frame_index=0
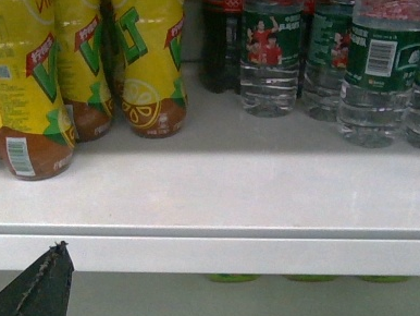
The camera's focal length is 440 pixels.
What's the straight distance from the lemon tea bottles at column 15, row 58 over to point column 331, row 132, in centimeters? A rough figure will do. 31
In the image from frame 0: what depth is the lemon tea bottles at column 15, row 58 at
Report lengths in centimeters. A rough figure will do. 33
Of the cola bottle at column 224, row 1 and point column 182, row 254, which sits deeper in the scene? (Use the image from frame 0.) cola bottle at column 224, row 1
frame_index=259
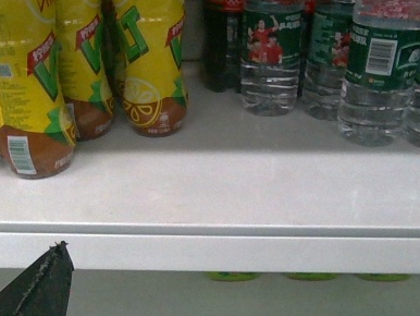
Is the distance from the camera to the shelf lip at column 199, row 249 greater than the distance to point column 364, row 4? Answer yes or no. no
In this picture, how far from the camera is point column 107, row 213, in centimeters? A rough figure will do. 34
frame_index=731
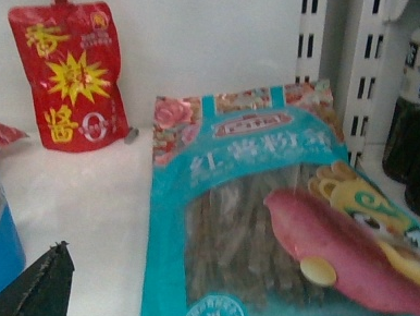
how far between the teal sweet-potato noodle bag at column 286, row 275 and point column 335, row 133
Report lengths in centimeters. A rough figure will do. 20
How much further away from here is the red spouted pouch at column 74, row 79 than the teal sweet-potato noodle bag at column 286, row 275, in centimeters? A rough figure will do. 19
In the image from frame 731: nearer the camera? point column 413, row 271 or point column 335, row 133 point column 413, row 271
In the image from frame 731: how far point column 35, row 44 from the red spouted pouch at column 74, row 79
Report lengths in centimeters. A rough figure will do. 5
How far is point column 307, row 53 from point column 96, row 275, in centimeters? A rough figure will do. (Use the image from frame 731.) 35
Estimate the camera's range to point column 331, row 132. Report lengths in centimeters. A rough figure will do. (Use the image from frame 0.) 47
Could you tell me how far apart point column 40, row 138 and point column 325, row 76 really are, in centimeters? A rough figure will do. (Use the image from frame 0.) 29
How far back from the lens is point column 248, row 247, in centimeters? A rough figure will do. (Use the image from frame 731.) 28
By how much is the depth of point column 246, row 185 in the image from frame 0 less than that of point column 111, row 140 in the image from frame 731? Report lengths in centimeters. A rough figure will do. 11
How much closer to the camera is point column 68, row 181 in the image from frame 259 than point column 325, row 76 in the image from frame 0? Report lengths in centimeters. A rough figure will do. 9
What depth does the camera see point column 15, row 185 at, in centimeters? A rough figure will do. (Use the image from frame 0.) 38
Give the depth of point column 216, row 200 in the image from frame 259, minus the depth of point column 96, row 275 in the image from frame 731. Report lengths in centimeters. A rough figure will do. 5
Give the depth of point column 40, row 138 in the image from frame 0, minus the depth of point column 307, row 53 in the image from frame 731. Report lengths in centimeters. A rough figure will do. -15
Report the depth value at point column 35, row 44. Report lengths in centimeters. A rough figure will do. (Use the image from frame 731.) 42
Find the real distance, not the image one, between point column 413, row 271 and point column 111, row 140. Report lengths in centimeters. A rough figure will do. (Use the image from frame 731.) 34
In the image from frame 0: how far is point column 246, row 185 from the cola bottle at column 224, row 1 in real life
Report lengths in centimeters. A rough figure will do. 23
